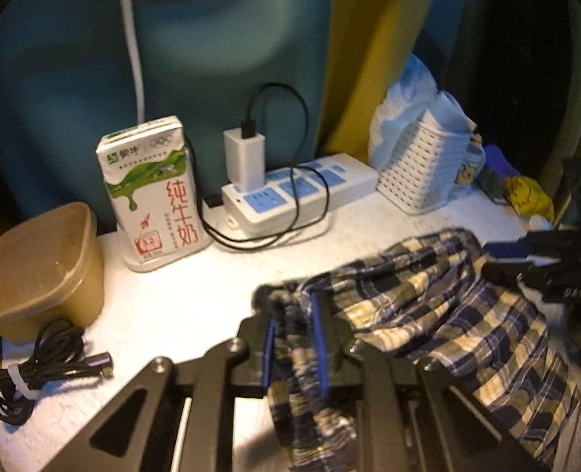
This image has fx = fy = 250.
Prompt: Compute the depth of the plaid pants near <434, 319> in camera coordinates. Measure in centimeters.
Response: about 12.1 cm

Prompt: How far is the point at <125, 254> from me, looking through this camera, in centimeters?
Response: about 19.2 cm

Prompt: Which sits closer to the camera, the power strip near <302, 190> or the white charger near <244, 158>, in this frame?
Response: the white charger

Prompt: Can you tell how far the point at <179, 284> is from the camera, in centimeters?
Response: about 19.1 cm

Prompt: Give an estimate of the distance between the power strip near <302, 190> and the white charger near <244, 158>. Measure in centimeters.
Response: about 7.1 cm

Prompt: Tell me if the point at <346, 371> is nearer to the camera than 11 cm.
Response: yes

